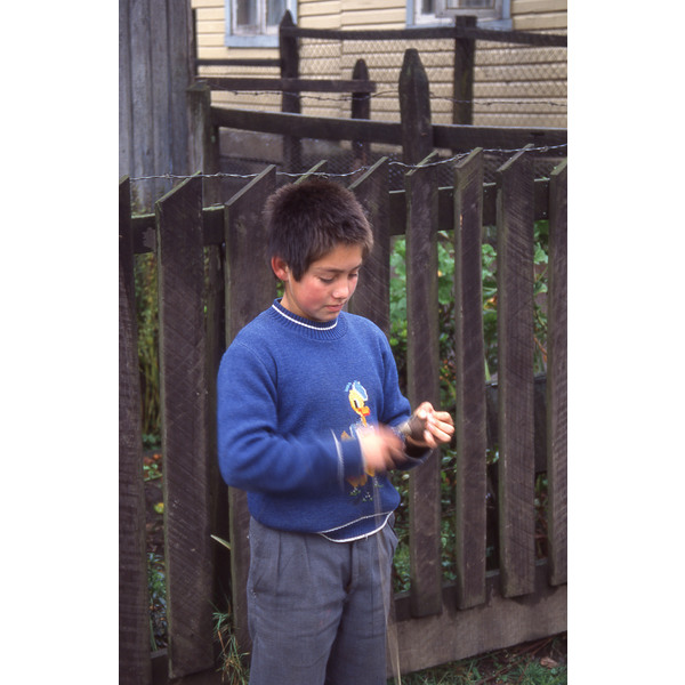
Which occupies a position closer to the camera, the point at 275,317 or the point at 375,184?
the point at 275,317

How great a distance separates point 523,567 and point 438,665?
0.41m

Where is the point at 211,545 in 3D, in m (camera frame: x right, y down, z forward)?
(-0.35, 0.55, 2.55)

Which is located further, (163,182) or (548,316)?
(163,182)

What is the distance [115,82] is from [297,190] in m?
0.42

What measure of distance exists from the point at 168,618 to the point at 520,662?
4.09ft

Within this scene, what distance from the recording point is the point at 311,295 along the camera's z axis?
6.16 feet

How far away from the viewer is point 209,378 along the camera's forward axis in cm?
253

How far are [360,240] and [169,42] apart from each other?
2.44 meters

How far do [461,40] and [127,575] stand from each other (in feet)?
20.5

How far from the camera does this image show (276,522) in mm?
1949

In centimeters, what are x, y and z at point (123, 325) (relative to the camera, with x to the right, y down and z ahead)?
(-54, -4, 230)

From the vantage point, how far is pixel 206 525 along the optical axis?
98.5 inches

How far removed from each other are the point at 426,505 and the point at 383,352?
909 mm

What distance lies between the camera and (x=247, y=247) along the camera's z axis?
2.43m

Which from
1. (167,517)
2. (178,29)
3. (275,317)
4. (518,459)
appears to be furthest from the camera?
(178,29)

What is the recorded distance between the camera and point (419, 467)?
2.82m

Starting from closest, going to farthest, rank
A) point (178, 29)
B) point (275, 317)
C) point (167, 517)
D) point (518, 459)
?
point (275, 317) → point (167, 517) → point (518, 459) → point (178, 29)

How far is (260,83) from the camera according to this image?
317 inches

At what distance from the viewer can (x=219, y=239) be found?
2420 mm

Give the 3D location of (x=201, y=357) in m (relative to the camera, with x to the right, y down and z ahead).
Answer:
(-0.36, 0.04, 2.41)

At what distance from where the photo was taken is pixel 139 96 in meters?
3.99

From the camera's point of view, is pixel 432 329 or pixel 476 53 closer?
pixel 432 329
